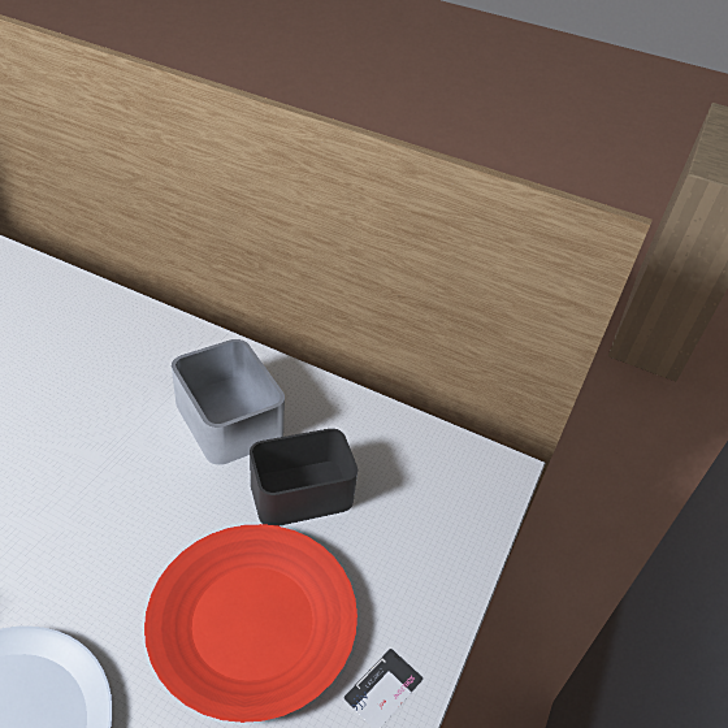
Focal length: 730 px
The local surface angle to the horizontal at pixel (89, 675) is 26 degrees.
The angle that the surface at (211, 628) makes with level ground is 0 degrees.
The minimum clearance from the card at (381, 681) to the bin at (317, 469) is 20.8 cm.
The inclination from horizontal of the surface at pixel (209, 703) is 23 degrees.
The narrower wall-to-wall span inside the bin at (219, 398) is 11.4 cm.
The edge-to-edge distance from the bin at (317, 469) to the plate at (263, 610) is 1.2 cm.
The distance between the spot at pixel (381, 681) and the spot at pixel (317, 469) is 32.4 cm.
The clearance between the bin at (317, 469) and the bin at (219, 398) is 3.9 cm.
